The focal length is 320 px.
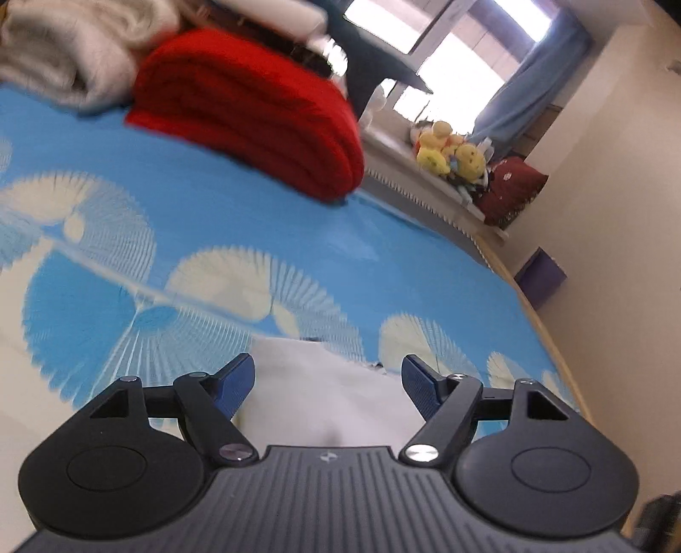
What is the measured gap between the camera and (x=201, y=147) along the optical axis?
590 millimetres

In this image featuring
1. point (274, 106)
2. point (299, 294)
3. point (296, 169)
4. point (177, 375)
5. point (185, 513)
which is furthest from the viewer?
point (296, 169)

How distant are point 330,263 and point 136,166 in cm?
38.0

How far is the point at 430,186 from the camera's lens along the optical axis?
1.233 m

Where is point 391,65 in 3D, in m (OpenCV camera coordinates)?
(0.152, -0.558, 0.653)

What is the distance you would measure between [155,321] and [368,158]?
105.8cm

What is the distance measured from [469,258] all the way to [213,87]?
3.268 feet

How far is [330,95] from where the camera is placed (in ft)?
2.040

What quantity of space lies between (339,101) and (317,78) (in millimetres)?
78

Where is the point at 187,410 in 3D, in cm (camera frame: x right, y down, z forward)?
(-3.9, 3.4, 7.4)

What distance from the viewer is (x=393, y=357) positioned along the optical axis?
444 millimetres

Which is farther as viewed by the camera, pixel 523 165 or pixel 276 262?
pixel 523 165

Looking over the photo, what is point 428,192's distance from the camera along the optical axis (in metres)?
1.252

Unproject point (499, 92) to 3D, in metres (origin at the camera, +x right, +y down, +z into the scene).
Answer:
(1.040, -1.197, 1.493)

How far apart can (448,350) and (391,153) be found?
86.6 cm

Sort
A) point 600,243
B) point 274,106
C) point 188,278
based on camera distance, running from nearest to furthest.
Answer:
point 188,278
point 274,106
point 600,243

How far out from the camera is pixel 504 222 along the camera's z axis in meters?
1.333

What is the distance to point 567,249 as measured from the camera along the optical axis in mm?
1235

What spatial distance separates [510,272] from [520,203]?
33.3 centimetres

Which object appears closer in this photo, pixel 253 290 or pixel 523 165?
pixel 253 290

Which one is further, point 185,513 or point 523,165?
point 523,165

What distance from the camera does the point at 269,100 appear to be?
1.750 feet

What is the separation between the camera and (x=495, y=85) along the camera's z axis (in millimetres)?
1605
